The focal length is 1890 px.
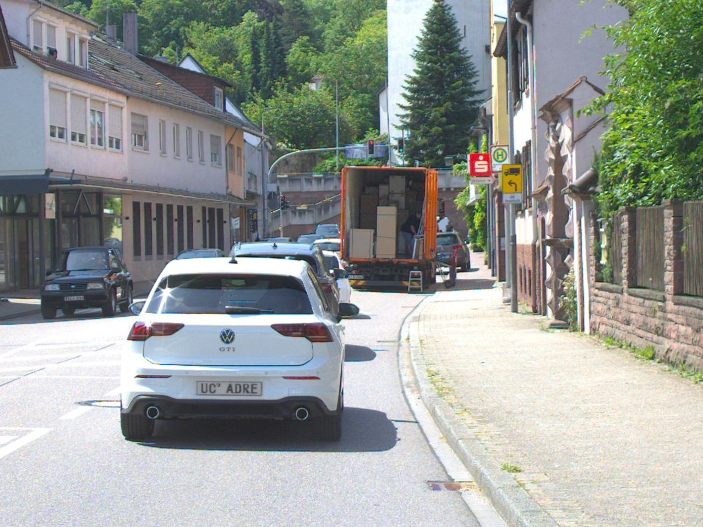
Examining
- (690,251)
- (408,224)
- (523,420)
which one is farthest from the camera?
(408,224)

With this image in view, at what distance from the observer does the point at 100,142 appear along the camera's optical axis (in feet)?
201

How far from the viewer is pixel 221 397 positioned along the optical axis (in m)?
14.2

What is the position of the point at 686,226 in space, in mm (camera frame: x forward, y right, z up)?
(21080, 3723, 407)

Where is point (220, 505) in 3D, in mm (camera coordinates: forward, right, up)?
(11209, -779, -1434)

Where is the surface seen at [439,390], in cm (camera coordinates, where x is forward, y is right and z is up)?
(1955, 91, -130)

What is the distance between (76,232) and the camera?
5968cm

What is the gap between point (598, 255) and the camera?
2961 centimetres

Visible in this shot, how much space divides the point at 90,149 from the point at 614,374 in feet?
135

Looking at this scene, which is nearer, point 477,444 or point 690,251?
point 477,444

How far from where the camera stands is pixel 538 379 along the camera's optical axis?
67.2 ft

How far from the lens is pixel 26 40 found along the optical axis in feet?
172

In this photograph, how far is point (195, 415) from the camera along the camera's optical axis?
14.2m

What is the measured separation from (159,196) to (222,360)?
185 feet

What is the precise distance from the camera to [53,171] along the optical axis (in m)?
57.2

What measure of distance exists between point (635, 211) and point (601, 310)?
9.83 feet

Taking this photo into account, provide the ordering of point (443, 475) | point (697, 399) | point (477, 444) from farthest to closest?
1. point (697, 399)
2. point (477, 444)
3. point (443, 475)

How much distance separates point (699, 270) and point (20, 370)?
839 centimetres

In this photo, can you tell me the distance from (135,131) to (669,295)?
45.3 meters

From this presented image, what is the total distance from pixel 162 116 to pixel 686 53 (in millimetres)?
51111

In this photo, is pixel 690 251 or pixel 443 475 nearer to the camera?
pixel 443 475

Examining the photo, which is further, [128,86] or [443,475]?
[128,86]

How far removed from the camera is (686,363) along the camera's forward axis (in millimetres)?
20874
